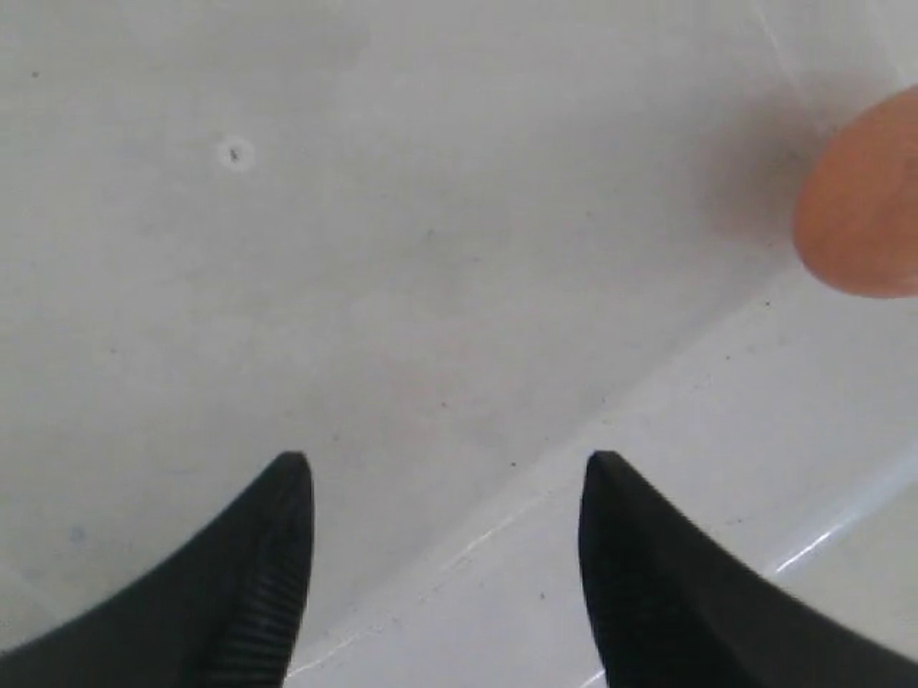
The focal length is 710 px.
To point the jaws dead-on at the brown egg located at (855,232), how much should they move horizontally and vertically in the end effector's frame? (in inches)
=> 3.3 in to the right; 1.4 in up
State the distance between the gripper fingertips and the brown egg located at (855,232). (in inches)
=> roughly 4.0 in
